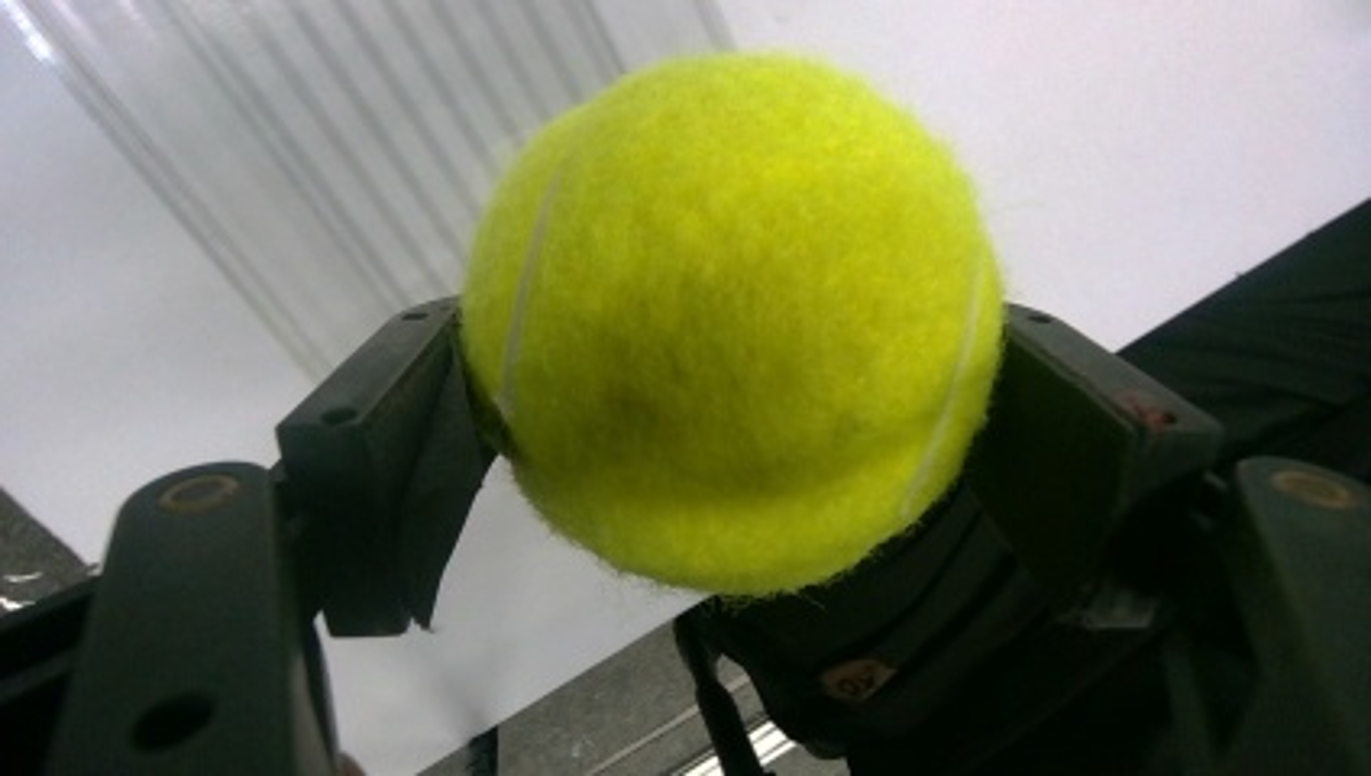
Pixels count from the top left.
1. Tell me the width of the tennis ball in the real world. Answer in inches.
2.7 inches.
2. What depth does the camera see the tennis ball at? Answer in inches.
3.2 inches.
